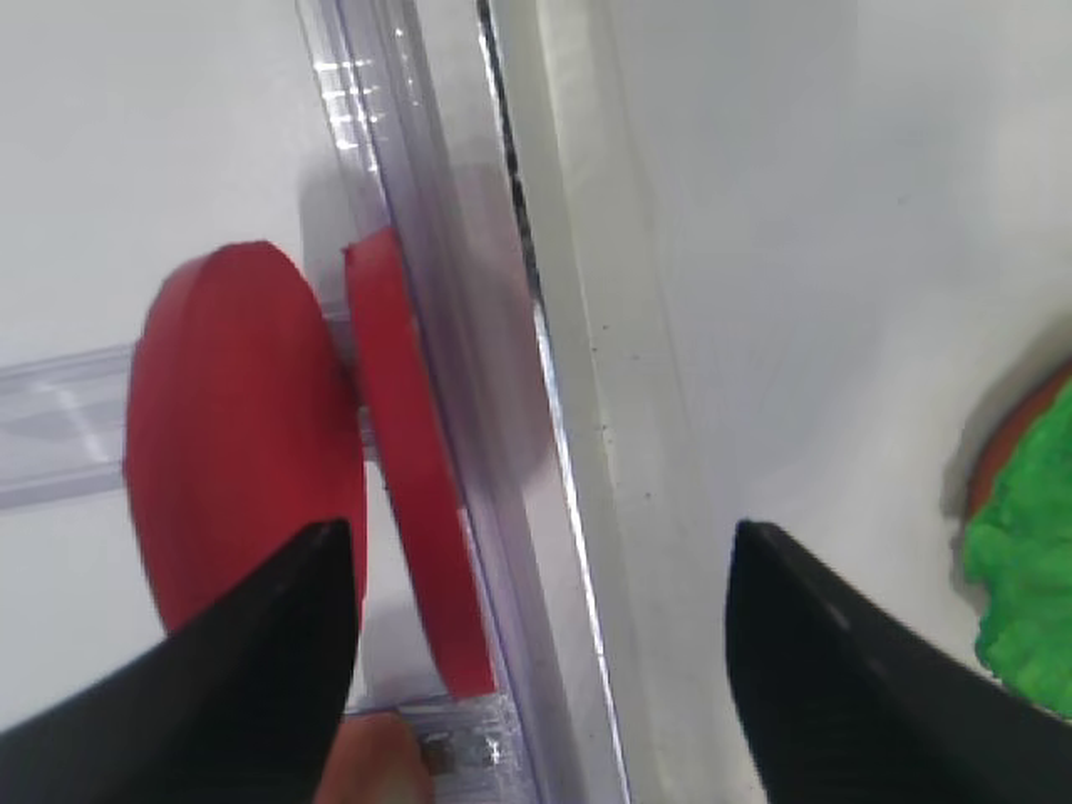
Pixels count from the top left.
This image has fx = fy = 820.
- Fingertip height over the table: 7 cm
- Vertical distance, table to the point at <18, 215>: 0 cm
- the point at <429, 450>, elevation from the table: 8 cm
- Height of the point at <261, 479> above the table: 6 cm
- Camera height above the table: 17 cm
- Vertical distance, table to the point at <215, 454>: 7 cm
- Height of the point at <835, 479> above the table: 0 cm
